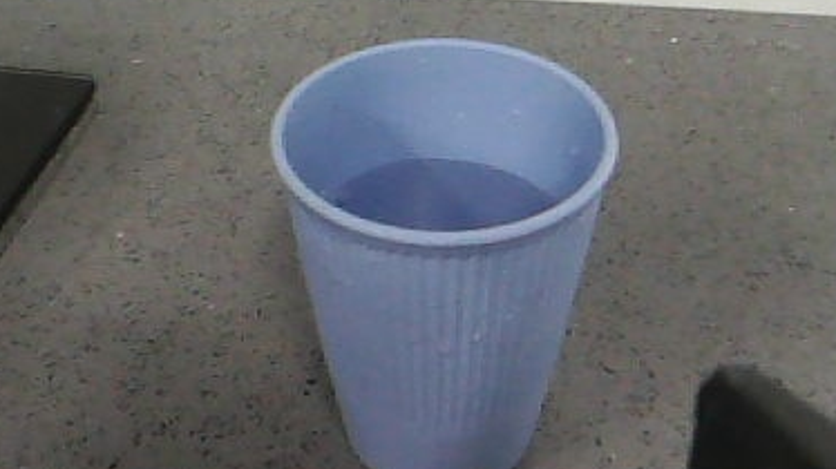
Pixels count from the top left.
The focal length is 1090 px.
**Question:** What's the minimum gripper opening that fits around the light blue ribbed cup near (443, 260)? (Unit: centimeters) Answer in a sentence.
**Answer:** The physical width of the light blue ribbed cup near (443, 260) comes out to 7.2 centimeters.

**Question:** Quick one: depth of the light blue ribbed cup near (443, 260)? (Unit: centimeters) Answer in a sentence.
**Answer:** In camera coordinates, the light blue ribbed cup near (443, 260) has a depth of 23.4 centimeters.

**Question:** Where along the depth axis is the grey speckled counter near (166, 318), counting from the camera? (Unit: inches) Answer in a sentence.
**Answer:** The distance between the lens and the grey speckled counter near (166, 318) is 14.5 inches.

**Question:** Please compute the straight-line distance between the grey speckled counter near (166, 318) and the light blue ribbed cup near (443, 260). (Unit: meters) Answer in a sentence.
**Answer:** As the crow flies, the grey speckled counter near (166, 318) to the light blue ribbed cup near (443, 260) is 0.161 meters.

